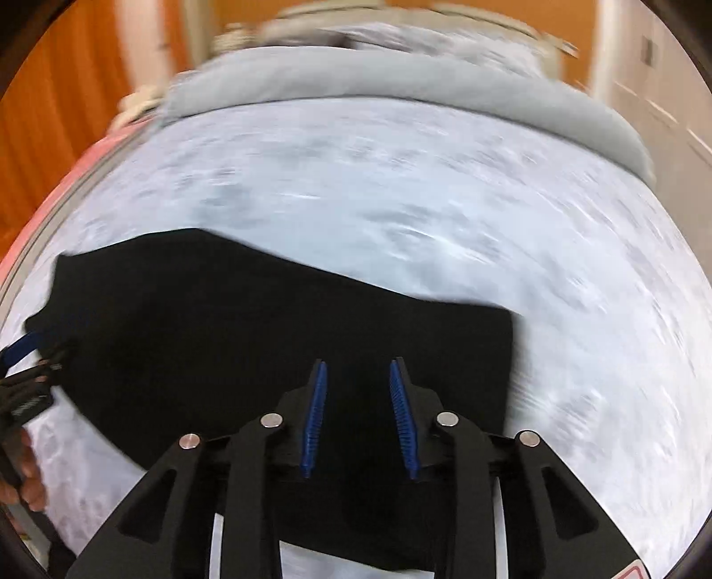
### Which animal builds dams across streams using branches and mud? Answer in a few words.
The beaver

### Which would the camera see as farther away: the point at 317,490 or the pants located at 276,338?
That's the pants located at 276,338.

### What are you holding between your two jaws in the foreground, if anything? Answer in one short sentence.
I'm not holding anything between my jaws.

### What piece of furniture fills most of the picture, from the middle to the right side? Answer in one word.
Bed

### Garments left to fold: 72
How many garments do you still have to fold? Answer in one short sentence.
I still have 72 garments to fold.

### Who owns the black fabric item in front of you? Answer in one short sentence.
I can't tell who owns it from the photo.

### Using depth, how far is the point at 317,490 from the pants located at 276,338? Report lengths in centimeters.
10.1 centimetres or so.

